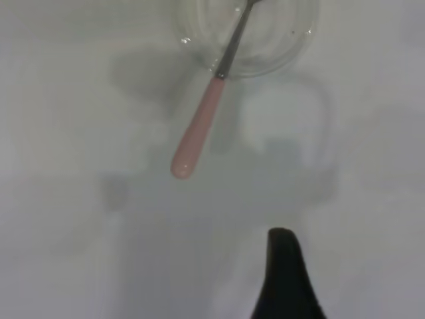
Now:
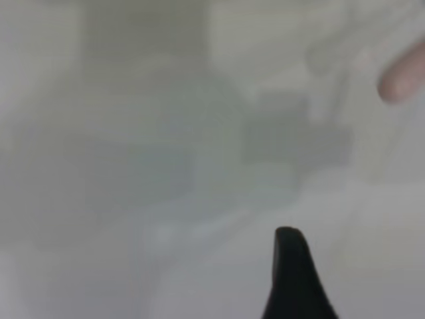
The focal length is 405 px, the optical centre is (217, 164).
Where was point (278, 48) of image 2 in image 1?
[67, 81]
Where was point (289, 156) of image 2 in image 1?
[93, 161]
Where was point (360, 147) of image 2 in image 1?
[151, 153]
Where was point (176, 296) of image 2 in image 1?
[18, 277]
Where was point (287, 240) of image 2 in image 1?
on the gripper
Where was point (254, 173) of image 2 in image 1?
[66, 175]
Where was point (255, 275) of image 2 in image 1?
[82, 261]
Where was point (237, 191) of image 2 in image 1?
[55, 189]
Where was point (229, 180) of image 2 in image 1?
[47, 180]
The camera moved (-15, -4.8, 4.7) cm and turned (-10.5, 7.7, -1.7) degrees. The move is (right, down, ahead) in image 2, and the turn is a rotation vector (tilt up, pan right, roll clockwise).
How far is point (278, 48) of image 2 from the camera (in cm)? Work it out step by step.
In image 1: (67, 81)
Lens distortion: small
Corrected for the turn = (67, 81) rotated by (10.5, -7.7, 1.7) degrees = (-6, -15)
Parallax in x = -6 - 278 = -284 px
Pixels from centre = -6 - 217 = -223 px
Depth = (focal length * move right - pixels from centre * move ahead) / parallax = (405 * (-15) - (-223) * 4.7) / (-284) = (-6075 - (-1048.1)) / (-284) = -5026.9 / (-284) = 17.7 cm
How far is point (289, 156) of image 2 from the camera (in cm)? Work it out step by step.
In image 1: (93, 161)
Lens distortion: small
Corrected for the turn = (93, 161) rotated by (10.5, -7.7, 1.7) degrees = (28, 79)
Parallax in x = 28 - 289 = -261 px
Pixels from centre = 28 - 217 = -189 px
Depth = (focal length * move right - pixels from centre * move ahead) / parallax = (405 * (-15) - (-189) * 4.7) / (-261) = (-6075 - (-888.3)) / (-261) = -5186.7 / (-261) = 19.9 cm
